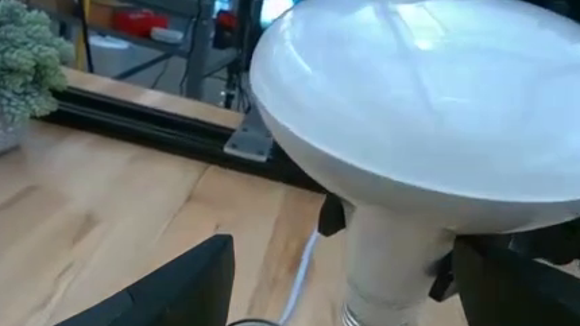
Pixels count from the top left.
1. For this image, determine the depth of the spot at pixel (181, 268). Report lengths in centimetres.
8.4
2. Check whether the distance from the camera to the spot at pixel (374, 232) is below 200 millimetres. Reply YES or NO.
YES
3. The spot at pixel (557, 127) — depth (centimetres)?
8.4
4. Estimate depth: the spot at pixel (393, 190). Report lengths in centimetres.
8.3
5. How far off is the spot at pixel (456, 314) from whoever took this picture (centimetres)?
35.8
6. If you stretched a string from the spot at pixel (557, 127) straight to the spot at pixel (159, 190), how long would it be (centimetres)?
39.8
